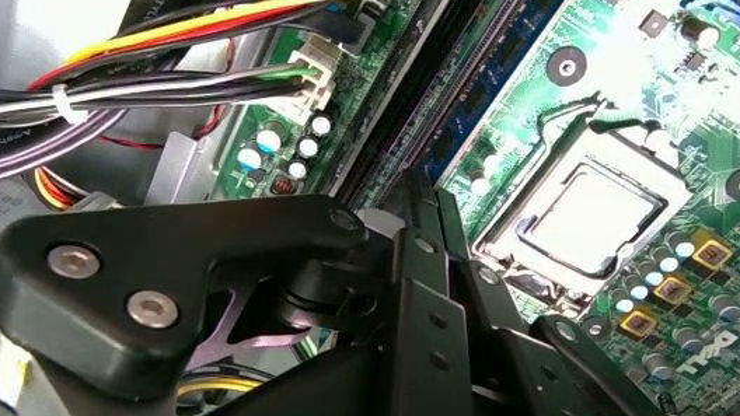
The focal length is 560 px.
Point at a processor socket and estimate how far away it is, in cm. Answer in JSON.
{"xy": [607, 189], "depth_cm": 18.4}
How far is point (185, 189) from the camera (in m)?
0.209
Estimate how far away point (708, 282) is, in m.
0.205
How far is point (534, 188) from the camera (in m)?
0.187
